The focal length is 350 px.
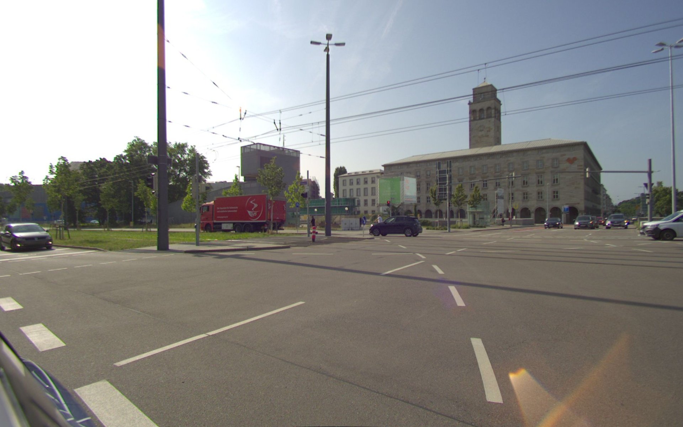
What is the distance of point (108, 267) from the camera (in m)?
11.3

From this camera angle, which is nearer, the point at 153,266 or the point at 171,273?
the point at 171,273

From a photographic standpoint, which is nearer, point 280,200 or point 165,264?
point 165,264

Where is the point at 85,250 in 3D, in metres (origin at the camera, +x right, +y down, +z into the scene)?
(-12.74, 1.87, 18.06)

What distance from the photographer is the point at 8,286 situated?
8.51 m

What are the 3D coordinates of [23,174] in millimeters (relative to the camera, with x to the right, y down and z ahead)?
(-28232, -3294, 32069)

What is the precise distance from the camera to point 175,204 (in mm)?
74352

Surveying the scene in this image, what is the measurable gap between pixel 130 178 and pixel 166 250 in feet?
239

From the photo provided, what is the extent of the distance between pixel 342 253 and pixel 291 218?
20207mm

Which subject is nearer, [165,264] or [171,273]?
[171,273]

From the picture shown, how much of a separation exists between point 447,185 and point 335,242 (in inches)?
940

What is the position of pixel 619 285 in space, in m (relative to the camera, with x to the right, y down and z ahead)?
(5.48, 1.37, 6.87)

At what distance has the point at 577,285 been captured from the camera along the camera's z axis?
7000mm

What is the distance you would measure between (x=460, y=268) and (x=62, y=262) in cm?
1435

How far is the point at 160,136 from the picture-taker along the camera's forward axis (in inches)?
629

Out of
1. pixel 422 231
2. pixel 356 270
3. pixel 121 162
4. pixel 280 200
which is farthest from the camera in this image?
pixel 121 162

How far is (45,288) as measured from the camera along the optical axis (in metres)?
8.12

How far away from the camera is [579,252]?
12.9 meters

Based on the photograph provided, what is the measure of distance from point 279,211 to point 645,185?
107ft

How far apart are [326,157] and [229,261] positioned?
1615cm

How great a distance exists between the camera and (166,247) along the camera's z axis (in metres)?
16.0

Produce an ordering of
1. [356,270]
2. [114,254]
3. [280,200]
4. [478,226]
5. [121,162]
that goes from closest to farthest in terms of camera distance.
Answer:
[356,270] < [114,254] < [280,200] < [478,226] < [121,162]

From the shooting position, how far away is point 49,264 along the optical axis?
1262 centimetres
